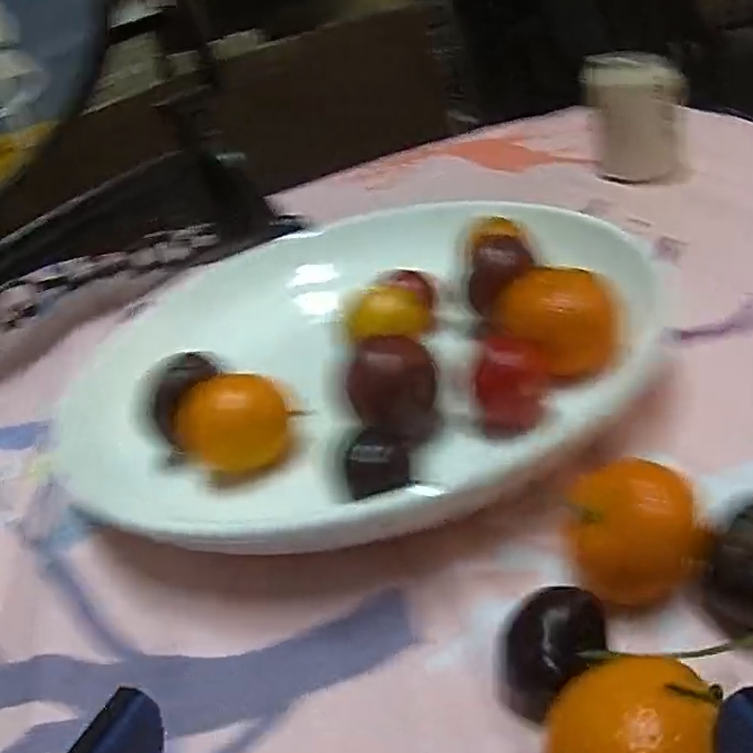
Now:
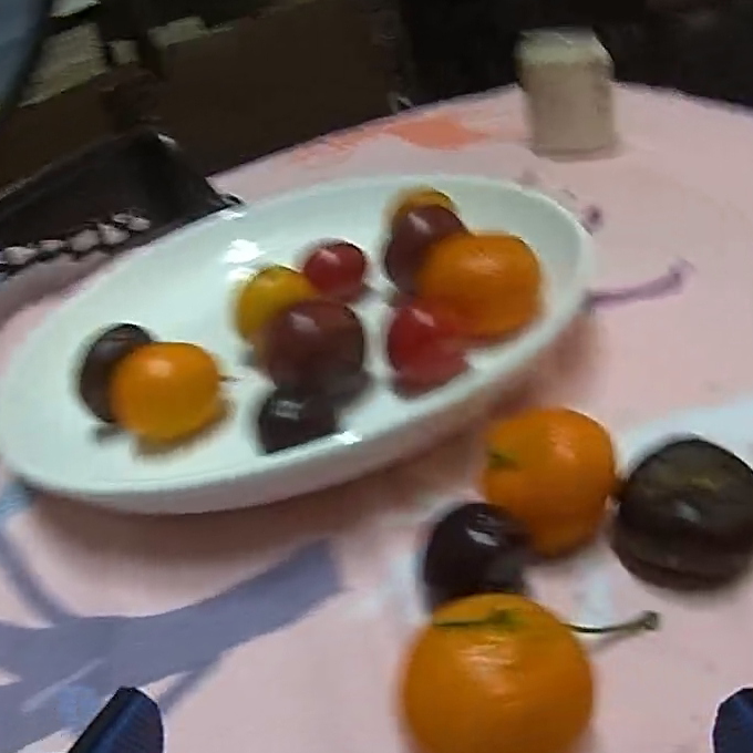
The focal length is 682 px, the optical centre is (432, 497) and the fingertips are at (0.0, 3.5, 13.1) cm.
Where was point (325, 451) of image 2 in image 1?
[406, 501]
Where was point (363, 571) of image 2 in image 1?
[442, 623]
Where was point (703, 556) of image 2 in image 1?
out of view
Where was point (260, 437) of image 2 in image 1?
[336, 480]
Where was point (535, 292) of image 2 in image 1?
[613, 331]
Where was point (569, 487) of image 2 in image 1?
[653, 543]
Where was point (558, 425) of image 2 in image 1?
[642, 478]
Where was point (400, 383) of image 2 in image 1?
[479, 426]
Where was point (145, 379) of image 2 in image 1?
[214, 412]
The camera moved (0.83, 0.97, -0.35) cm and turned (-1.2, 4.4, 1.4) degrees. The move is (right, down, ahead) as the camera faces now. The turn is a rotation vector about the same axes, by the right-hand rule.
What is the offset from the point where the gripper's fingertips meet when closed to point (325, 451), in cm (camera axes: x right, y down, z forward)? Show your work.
Match in image 1: (406, 501)
Lens distortion: small
Corrected for the turn = (406, 501) rotated by (1.2, -4.4, -1.4) degrees = (353, 488)
Disparity in y = 488 - 451 = 37 px
Pixels from centre = 488 - 497 = -9 px
Depth = (focal length * move down - pixels from centre * move ahead) / disparity = (682 * 0.97 - (-9) * (-0.35)) / 37 = (661.54 - 3.15) / 37 = 658.39 / 37 = 17.8 cm
Right of the camera = (x - centre x) * depth / focal length = (325 - 432) * 17.8 / 682 = -2.8 cm
Down from the camera = (y - centre y) * depth / focal length = (451 - 497) * 17.8 / 682 = -1.2 cm
Offset = (right, down, depth) - fingertips = (-2.8, -1.2, 17.8) - (0.0, 3.5, 13.1) = (-2.8, -4.7, 4.7) cm
Between the fingers? no
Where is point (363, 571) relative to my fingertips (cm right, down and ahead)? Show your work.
Match in image 1: (442, 623)
Lens distortion: small
Corrected for the turn = (442, 623) rotated by (1.2, -4.4, -1.4) degrees = (393, 609)
Disparity in y = 609 - 571 = 38 px
Pixels from centre = 609 - 497 = 112 px
Depth = (focal length * move down - pixels from centre * move ahead) / disparity = (682 * 0.97 - 112 * (-0.35)) / 38 = (661.54 - (-39.2)) / 38 = 700.74 / 38 = 18.4 cm
Right of the camera = (x - centre x) * depth / focal length = (363 - 432) * 18.4 / 682 = -1.9 cm
Down from the camera = (y - centre y) * depth / focal length = (571 - 497) * 18.4 / 682 = 2.0 cm
Offset = (right, down, depth) - fingertips = (-1.9, 2.0, 18.4) - (0.0, 3.5, 13.1) = (-1.9, -1.5, 5.3) cm
Between the fingers? no
